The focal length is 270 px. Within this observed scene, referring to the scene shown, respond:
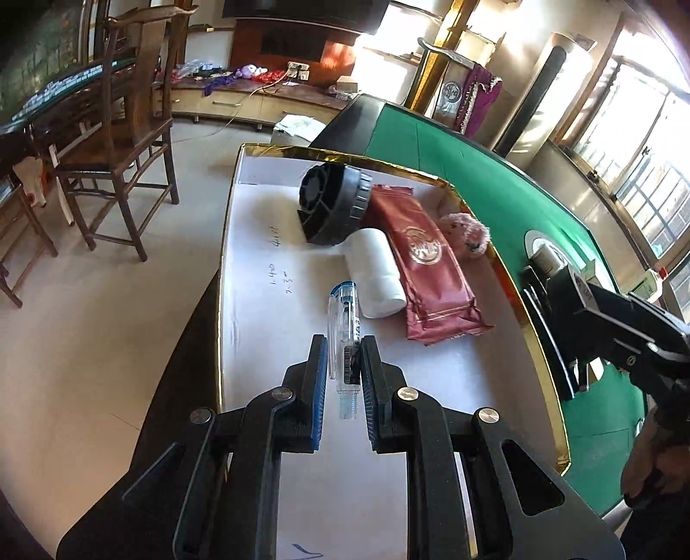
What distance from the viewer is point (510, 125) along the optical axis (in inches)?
55.96

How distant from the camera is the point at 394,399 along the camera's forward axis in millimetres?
77

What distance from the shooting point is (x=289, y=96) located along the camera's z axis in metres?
1.494

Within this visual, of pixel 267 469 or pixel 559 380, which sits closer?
pixel 267 469

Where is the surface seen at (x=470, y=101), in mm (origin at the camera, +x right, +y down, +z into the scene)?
(583, -821, 901)

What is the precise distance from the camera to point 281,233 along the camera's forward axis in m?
0.197

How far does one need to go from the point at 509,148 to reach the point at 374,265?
207.7 centimetres

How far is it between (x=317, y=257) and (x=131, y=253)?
3.877 ft

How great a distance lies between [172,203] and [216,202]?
250mm

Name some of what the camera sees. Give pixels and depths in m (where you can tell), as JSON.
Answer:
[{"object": "clear pen", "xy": [342, 327]}, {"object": "pink fluffy ball", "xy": [466, 230], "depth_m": 0.225}, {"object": "red pouch", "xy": [425, 262], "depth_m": 0.194}, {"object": "white bottle", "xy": [375, 271], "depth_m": 0.171}]

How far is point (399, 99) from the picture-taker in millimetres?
1762

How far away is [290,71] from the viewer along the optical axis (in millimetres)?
1640

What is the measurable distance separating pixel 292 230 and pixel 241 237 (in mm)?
40

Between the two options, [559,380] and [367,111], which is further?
[367,111]

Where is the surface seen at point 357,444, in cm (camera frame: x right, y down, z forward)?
(0.9, 9.6, 13.6)

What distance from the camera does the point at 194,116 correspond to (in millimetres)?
1595

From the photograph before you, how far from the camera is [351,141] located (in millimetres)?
359

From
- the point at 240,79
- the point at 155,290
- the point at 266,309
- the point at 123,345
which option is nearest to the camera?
the point at 266,309
